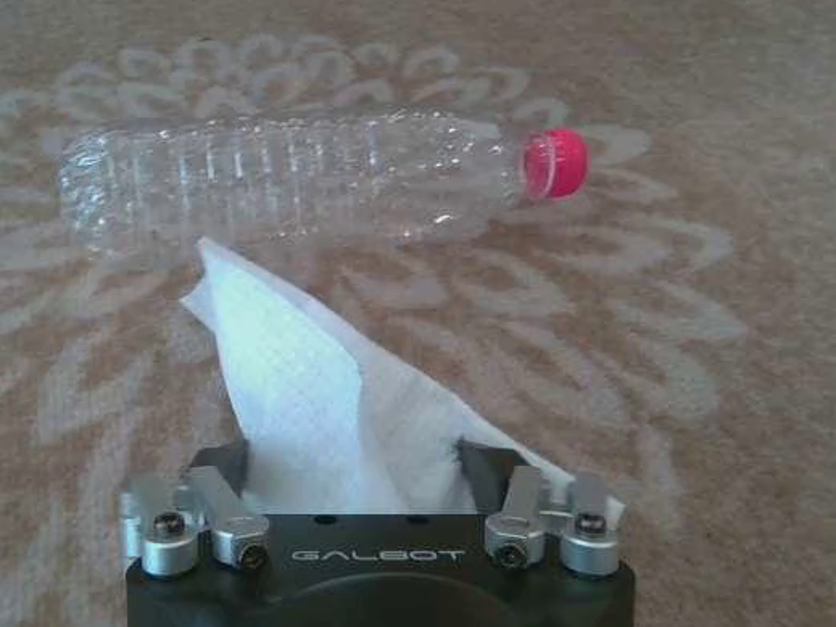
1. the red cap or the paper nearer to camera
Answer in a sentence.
The nearer to the camera, of the red cap and the paper, is the paper.
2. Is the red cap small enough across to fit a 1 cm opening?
no
